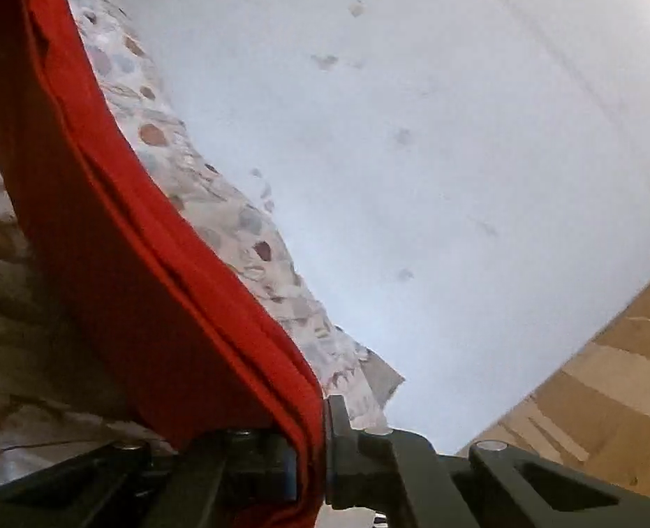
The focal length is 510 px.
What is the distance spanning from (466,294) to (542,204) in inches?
16.76

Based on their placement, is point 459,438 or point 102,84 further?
point 459,438

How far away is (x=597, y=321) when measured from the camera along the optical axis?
1683mm

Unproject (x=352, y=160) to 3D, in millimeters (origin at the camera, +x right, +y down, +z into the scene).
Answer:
(98, -360, 1794)

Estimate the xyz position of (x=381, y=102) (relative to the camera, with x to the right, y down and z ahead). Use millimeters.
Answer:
(202, -575, 1795)

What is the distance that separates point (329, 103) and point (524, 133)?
0.711 meters

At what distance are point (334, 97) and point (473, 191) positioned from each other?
0.591 meters

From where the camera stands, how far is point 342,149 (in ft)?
5.901

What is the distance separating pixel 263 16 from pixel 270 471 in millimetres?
2028

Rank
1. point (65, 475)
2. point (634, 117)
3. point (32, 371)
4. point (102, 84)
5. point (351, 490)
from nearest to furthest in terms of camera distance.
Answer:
1. point (65, 475)
2. point (351, 490)
3. point (32, 371)
4. point (102, 84)
5. point (634, 117)

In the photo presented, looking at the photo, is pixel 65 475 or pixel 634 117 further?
pixel 634 117

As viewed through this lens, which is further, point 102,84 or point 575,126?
point 575,126

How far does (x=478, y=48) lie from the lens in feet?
5.814

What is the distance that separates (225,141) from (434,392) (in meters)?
1.152

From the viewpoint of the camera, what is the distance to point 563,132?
173.1cm

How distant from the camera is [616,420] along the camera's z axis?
3.634 ft

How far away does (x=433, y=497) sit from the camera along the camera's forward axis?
0.236ft

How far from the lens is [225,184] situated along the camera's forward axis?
44.27 inches

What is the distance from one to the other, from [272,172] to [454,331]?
0.835 meters

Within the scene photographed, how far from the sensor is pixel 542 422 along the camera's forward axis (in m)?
1.432

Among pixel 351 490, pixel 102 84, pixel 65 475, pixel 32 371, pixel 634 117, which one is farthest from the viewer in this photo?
pixel 634 117

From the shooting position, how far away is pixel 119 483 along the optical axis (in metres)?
0.074

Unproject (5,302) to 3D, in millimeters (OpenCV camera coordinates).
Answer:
(-256, 29, 362)
